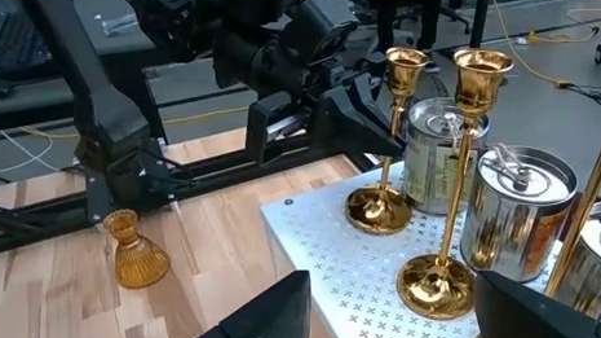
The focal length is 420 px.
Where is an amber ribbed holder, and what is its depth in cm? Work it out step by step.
Location: (141, 259)
Opposite edges: (105, 219), (153, 283)
Span in pixels = √((153 - 105)² + (283 - 219)²) = 80 px
Physical span ≈ 10.0 cm
Distance from the camera = focal length × physical span / span in pixels = 420 × 10.0 / 80 = 52.5 cm
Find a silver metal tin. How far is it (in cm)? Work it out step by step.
Location: (517, 211)
Opposite edges: (469, 199), (563, 224)
Span in pixels = √((563 - 469)² + (224 - 199)²) = 97 px
Physical span ≈ 7.2 cm
Distance from the camera = focal length × physical span / span in pixels = 420 × 7.2 / 97 = 31.2 cm
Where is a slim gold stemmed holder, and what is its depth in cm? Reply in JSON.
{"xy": [376, 207], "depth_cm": 41.1}
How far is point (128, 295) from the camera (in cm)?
53.3
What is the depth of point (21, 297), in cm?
53.0
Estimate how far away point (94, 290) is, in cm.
54.0
